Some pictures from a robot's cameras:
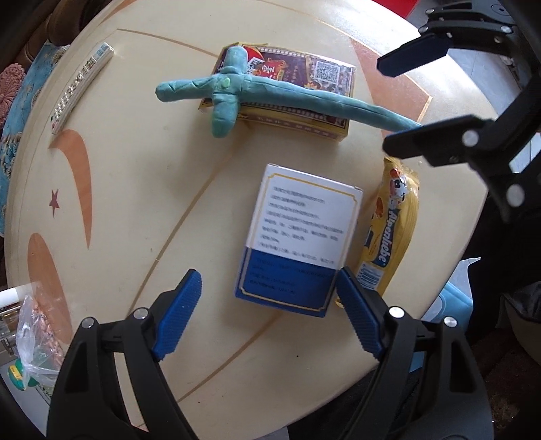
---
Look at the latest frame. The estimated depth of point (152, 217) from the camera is 14.9 centimeters.
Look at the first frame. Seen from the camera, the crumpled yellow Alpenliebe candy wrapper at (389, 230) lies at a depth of 11.0 centimeters.
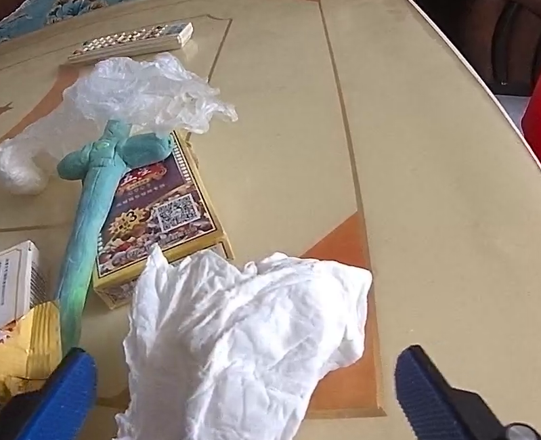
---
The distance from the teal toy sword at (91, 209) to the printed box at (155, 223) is 3.1 centimeters.
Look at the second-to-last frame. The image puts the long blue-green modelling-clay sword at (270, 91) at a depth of 10.5 centimeters.
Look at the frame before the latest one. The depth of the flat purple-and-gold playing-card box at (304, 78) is 11.4 centimeters.
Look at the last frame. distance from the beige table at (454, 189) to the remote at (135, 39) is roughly 34.2 centimeters
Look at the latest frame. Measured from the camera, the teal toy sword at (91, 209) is 17.5 centimeters away.
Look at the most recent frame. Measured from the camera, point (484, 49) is 102.8 centimeters away.
